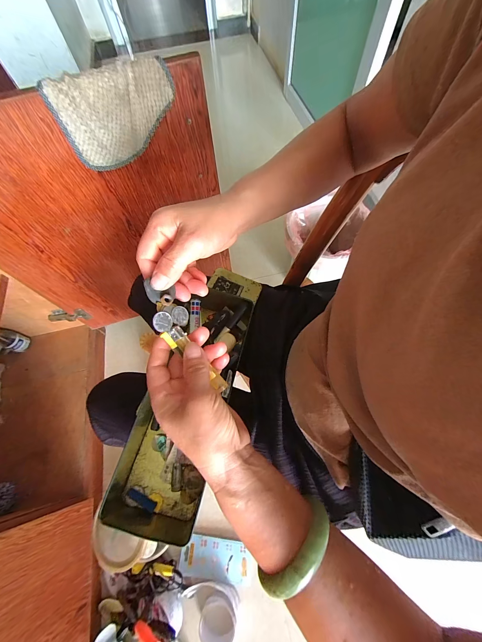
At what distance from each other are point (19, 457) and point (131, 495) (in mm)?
592

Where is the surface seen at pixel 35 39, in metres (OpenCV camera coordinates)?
(-0.980, -1.344, 1.188)

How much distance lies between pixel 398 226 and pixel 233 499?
0.234m

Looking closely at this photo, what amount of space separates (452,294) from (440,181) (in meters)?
0.075

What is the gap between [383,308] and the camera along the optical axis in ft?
0.630

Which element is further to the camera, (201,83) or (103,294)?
(103,294)

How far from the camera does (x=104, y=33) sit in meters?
1.639

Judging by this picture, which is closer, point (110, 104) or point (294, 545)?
point (294, 545)

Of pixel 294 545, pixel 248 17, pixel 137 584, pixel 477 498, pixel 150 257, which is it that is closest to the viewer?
pixel 477 498

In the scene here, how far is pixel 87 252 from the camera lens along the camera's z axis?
22.56 inches

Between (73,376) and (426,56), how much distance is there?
954 mm

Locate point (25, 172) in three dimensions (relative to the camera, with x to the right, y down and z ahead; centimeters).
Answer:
(-34.8, -24.0, 40.3)

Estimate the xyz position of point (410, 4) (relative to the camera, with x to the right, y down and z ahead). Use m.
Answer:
(0.468, -0.873, 0.687)

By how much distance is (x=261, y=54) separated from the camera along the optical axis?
1.939 metres

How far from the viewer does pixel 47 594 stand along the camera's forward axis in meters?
0.470

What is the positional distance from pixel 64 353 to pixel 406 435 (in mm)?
935

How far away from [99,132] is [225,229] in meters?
0.320

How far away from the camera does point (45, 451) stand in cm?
67.8

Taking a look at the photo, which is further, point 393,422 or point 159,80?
point 159,80

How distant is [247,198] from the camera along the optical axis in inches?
9.42

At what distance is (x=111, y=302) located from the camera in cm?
74.8

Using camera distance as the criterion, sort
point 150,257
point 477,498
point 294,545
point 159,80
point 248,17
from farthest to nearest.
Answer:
point 248,17
point 159,80
point 150,257
point 294,545
point 477,498

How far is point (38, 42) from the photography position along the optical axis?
119.5 cm
